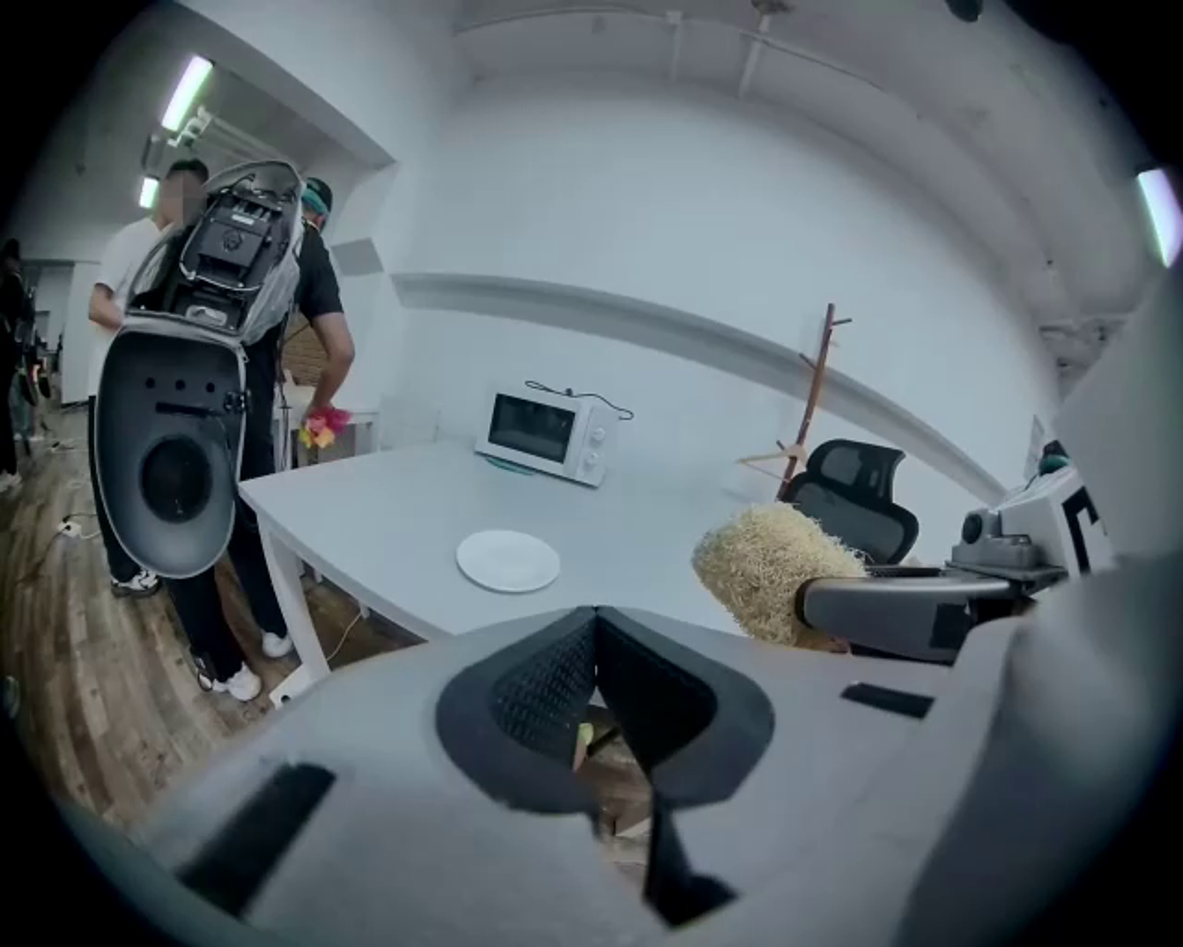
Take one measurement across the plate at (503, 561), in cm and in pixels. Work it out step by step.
Real size ≈ 14.3 cm
Edge pixels: (459, 562), (559, 562)
Size in the image = 559 - 459 = 100 px
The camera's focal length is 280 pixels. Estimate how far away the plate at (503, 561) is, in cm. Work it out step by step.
Depth = focal length * real size / size in the image = 280 * 14.3 / 100 = 40.0 cm
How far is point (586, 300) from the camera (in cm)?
116.2
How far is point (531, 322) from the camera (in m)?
1.23
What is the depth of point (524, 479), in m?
0.77
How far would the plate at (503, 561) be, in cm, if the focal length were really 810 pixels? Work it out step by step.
Depth = focal length * real size / size in the image = 810 * 14.3 / 100 = 115.8 cm
